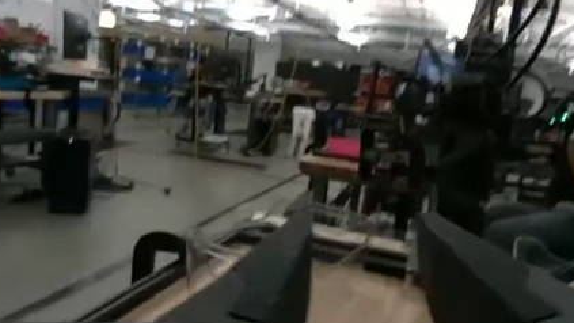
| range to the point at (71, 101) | 13.7 feet. |
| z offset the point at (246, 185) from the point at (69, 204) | 3.9 feet. |
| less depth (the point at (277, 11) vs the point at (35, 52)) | The point at (35, 52). |
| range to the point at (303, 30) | 17.6 feet. |
